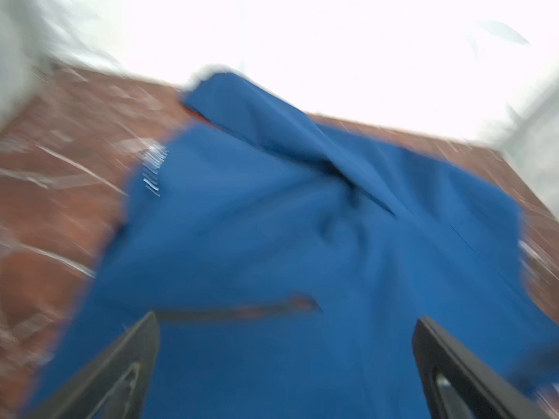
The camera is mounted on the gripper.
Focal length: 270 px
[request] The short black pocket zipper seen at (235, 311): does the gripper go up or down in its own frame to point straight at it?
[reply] Down
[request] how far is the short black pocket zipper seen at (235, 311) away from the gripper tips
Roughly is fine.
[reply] About 214 mm
